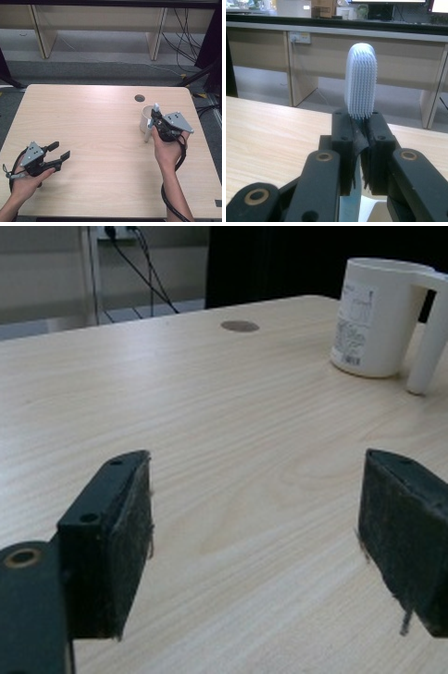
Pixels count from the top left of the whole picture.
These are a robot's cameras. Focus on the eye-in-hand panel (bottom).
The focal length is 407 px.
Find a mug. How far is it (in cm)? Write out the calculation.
Location: (374, 314)
Edge pixels: (340, 305), (447, 337)
Size in the image = sqrt((447 - 340)^2 + (337 - 305)^2) = 112 px
Actual size ≈ 9.6 cm
Distance from the camera = focal length * actual size / size in the image = 407 * 9.6 / 112 = 34.9 cm
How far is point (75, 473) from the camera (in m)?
0.24
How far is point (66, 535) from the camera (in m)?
0.07
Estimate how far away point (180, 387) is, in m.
0.34
